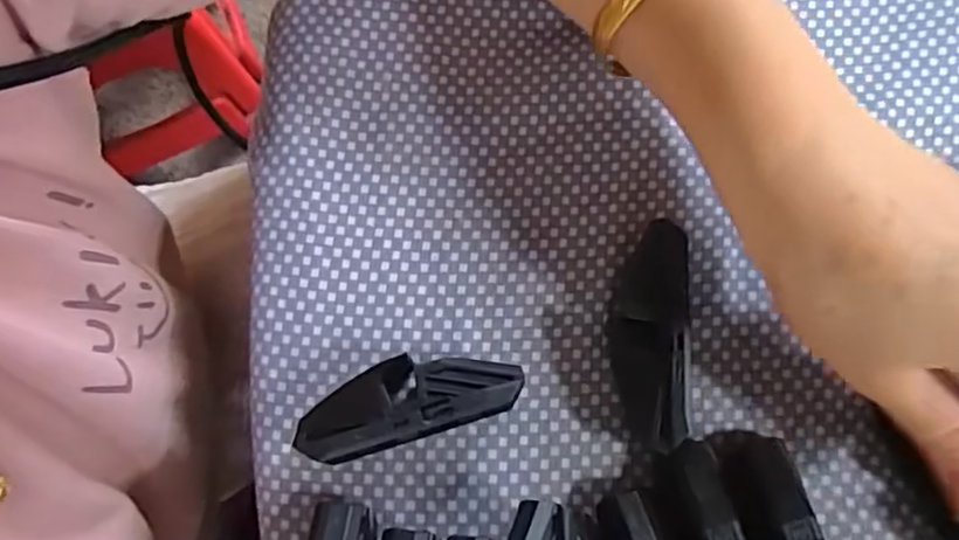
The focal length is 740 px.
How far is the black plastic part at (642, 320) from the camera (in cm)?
23.8
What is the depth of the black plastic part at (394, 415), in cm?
23.6
